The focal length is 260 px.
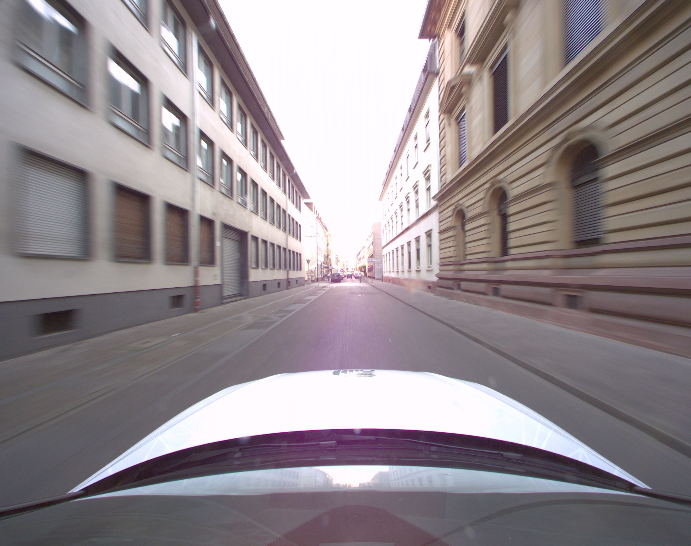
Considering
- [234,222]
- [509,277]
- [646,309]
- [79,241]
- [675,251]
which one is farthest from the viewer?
[234,222]

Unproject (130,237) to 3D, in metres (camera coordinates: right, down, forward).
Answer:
(-6.18, -0.94, 7.25)

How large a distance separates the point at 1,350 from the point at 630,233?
11625mm

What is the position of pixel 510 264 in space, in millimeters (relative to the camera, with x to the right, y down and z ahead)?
(5351, -218, 8640)

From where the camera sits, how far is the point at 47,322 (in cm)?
534

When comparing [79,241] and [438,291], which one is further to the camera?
[438,291]

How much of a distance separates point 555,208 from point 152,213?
11.6 m

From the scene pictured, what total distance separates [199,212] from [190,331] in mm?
5352

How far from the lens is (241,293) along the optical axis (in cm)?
1510

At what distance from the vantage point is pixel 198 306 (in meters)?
9.96

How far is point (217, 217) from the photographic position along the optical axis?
1173 cm

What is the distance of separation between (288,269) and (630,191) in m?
22.6

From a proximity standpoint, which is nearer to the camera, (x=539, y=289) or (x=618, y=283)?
(x=618, y=283)

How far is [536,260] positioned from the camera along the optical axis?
24.5 ft

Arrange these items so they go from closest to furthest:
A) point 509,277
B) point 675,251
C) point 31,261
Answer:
point 675,251, point 31,261, point 509,277

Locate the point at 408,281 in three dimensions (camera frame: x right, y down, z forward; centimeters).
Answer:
(554, 92, 2448)

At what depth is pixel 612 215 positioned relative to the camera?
5.35 meters

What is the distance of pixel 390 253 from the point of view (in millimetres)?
35951

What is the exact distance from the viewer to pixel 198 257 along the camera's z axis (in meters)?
10.2

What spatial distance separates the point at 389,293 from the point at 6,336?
58.5 feet

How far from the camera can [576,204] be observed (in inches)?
264

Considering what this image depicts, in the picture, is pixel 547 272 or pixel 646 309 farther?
pixel 547 272

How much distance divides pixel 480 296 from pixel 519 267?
2.45m
